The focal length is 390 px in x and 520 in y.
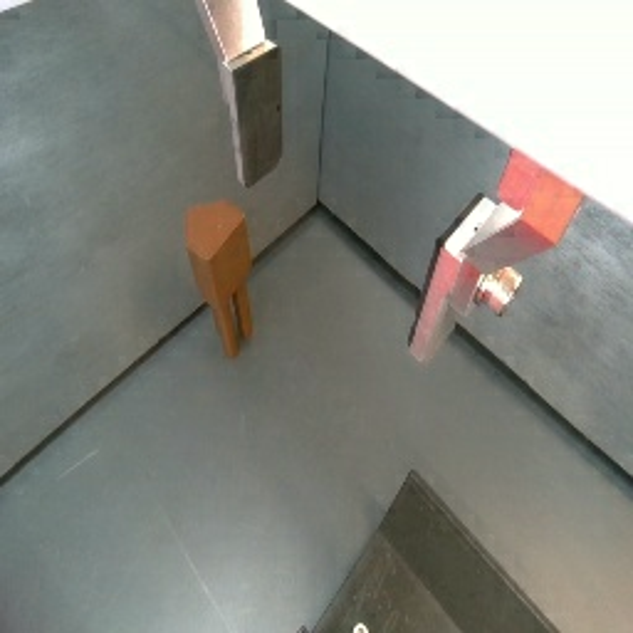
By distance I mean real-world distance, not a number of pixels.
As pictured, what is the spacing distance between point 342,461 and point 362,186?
0.203 metres

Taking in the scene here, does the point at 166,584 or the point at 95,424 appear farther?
the point at 95,424

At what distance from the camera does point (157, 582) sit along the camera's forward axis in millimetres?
254

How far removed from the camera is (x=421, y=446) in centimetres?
29.7

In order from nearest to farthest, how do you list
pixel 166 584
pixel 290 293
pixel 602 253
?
pixel 166 584 → pixel 602 253 → pixel 290 293

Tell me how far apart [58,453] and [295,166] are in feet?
0.922

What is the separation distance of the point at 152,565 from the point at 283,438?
0.360 feet

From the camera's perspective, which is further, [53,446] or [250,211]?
[250,211]

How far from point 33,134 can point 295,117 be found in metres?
0.223

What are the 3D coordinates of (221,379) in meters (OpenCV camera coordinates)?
(-0.073, 0.038, 0.324)

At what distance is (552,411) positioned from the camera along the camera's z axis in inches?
12.16

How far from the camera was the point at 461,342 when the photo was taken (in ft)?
1.117

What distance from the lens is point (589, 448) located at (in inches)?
11.61

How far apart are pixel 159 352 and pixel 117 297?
0.159ft

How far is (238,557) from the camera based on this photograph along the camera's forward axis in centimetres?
26.1

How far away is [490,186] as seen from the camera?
32.2 cm

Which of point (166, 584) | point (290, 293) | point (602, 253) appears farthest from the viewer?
point (290, 293)

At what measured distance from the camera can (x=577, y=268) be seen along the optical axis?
289 mm

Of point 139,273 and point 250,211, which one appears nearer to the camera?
point 139,273

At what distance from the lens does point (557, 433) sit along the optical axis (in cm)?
30.1

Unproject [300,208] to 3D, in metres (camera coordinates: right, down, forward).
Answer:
(-0.009, -0.085, 0.399)

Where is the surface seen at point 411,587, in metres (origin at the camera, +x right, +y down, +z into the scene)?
(0.066, 0.129, 0.247)

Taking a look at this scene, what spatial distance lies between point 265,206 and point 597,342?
288mm
